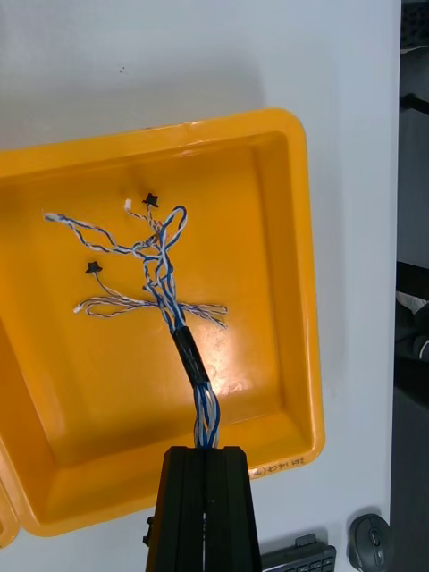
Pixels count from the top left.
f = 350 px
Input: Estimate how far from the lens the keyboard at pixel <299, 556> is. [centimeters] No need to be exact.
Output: Around 48 cm.
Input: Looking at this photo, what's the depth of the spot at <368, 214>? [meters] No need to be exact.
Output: Around 0.38 m.
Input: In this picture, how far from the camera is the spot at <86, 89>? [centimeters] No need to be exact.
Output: Around 29 cm.
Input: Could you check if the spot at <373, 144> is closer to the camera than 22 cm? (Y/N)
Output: N.
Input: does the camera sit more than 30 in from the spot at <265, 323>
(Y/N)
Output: N.
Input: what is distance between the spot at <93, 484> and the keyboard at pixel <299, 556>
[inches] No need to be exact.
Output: Around 13 in.
